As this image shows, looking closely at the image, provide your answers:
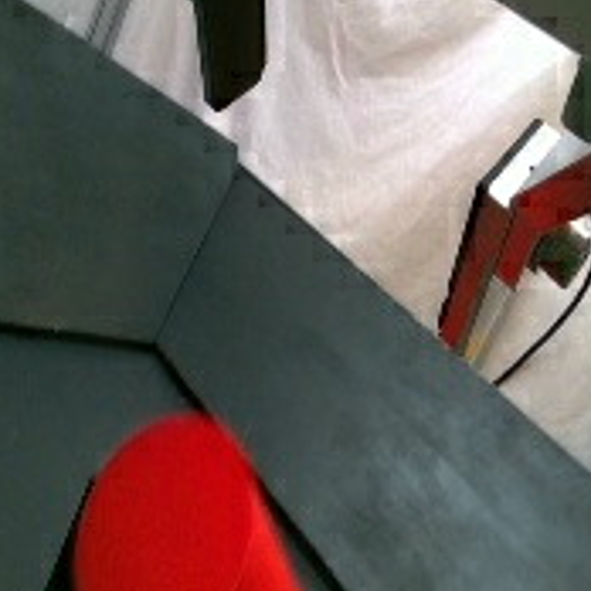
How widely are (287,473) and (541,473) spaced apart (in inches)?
8.22

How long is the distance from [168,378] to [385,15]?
1.528ft

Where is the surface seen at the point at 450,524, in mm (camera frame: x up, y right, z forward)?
(-133, 120, 409)

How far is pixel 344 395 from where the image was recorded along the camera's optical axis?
47.5cm

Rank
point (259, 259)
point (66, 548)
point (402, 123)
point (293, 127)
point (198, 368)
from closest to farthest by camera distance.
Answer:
point (66, 548)
point (198, 368)
point (259, 259)
point (402, 123)
point (293, 127)

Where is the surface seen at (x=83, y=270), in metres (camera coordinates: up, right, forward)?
(0.016, -0.179, 0.450)

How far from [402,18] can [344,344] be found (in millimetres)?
375

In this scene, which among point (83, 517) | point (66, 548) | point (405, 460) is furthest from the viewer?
point (405, 460)

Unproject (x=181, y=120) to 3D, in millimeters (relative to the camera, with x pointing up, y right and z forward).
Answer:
(142, -123, 575)

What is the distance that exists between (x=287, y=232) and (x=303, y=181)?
0.156 meters

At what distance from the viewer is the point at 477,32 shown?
0.646 meters

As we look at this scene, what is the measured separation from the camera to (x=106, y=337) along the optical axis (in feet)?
1.527

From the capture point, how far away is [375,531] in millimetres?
407

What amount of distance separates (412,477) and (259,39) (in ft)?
1.122

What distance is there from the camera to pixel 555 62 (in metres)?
0.580

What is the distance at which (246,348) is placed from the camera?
1.656 feet

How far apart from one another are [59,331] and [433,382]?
321 mm

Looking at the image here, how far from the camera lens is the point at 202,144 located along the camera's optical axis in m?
0.600

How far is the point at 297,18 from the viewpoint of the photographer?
782 mm

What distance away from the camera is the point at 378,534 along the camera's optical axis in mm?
406

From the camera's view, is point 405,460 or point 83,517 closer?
point 83,517

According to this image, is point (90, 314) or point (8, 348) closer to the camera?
point (8, 348)

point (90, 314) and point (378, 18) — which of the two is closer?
point (90, 314)
